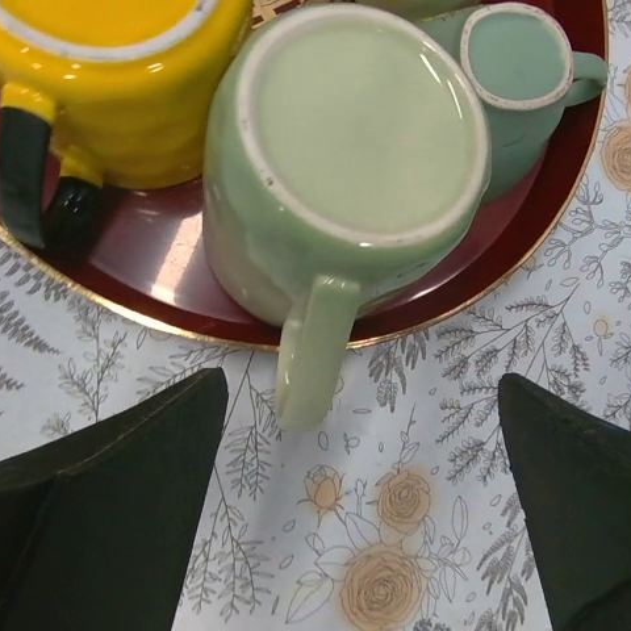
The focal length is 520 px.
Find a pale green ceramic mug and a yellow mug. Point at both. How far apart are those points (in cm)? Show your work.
Pale green ceramic mug: at (347, 164), depth ≈ 13.4 cm
Yellow mug: at (105, 82), depth ≈ 13.1 cm
Offset across the image ≈ 6.5 cm
Depth offset = 13.4 - 13.1 = 0.3 cm
Straight-line distance = sqrt(offset across the image^2 + depth offset^2) = sqrt(6.5^2 + 0.3^2) = 6.5 cm
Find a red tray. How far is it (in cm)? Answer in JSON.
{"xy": [146, 270], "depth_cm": 20.9}
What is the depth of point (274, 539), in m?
0.224
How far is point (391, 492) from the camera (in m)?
0.239
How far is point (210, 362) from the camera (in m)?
0.219
